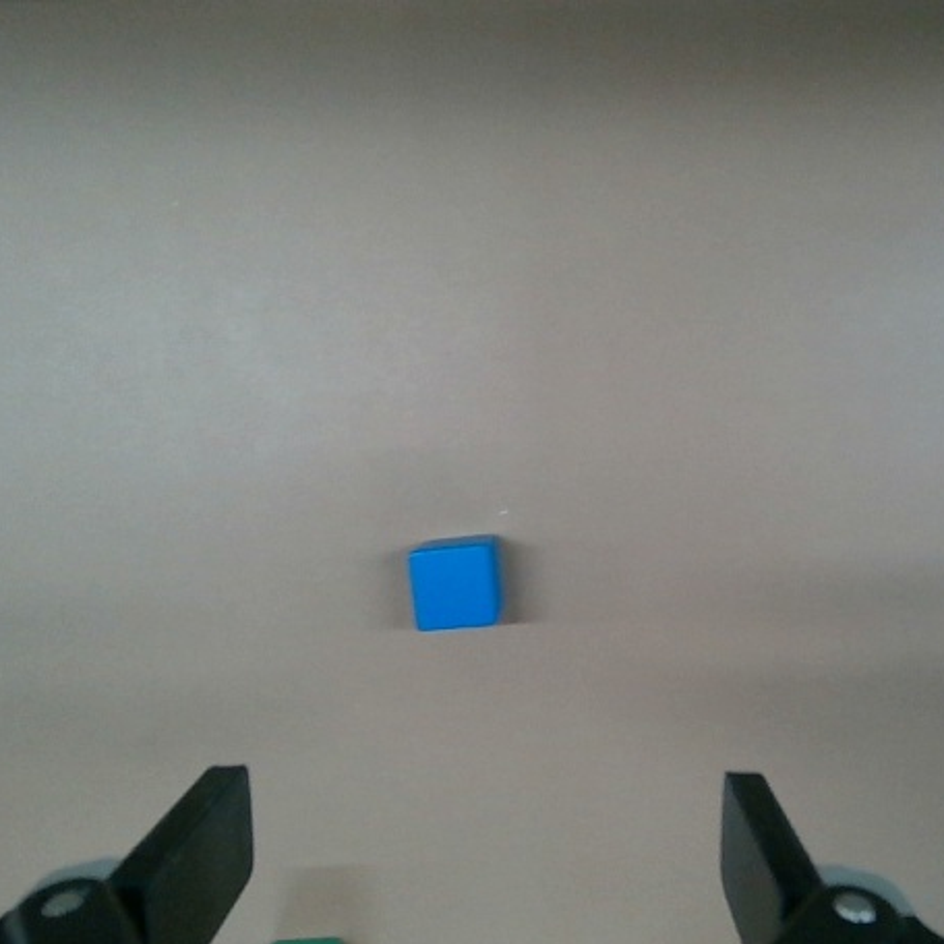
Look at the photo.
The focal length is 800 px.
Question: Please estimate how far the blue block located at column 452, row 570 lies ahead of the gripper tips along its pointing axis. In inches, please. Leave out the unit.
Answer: 12.5

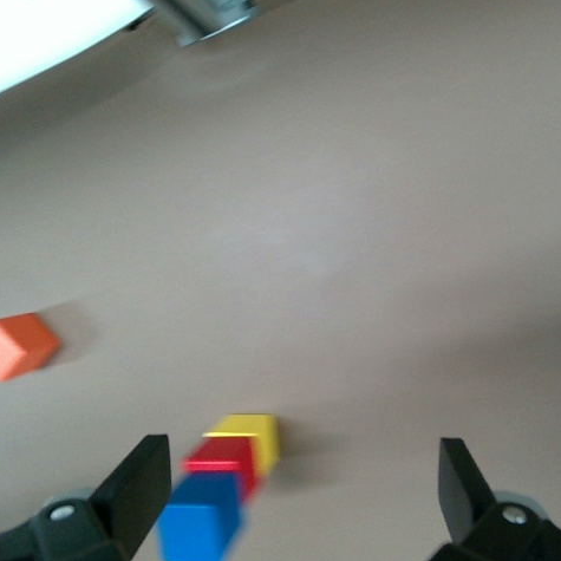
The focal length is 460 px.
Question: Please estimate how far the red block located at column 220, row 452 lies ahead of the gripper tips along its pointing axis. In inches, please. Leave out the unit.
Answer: 9.0

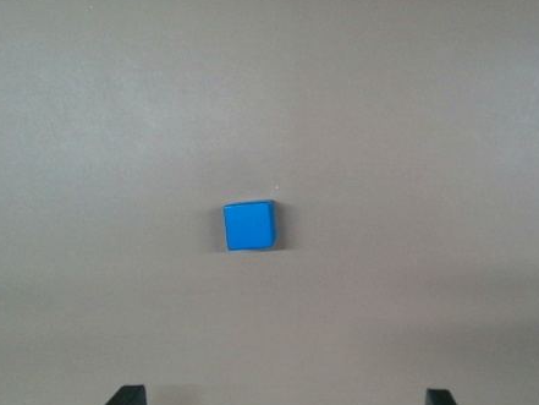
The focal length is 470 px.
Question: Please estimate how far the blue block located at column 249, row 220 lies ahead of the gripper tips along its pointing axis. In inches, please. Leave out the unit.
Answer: 14.0

